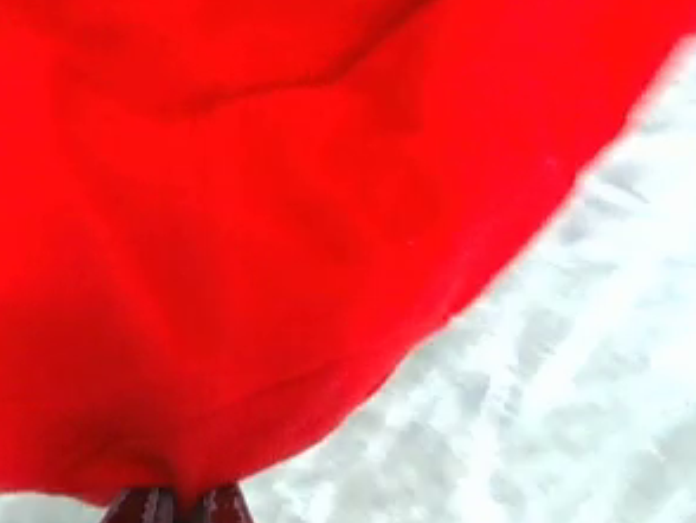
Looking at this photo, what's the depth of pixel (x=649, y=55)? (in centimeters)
Approximately 26.0 centimeters

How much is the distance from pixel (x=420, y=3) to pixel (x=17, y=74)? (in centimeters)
Approximately 10.0 centimeters

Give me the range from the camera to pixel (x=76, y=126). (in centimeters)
Approximately 21.1 centimeters

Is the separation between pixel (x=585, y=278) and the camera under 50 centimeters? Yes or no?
Yes

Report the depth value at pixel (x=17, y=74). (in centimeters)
Approximately 20.8 centimeters

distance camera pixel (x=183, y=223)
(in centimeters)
Approximately 21.0 centimeters

